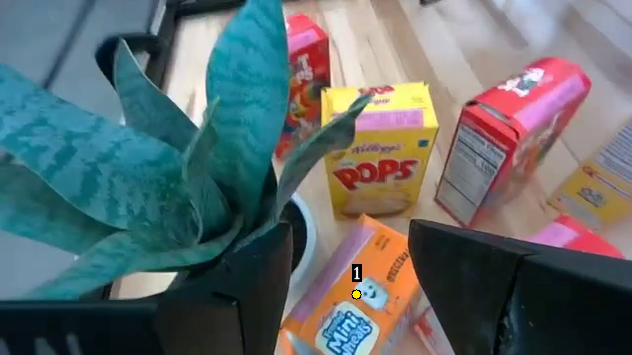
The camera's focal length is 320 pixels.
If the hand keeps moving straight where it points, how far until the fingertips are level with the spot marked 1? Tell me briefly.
Around 2.8 cm forward.
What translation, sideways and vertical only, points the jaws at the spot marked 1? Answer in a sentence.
I'd say 0.8 cm to the right and 4.8 cm down.
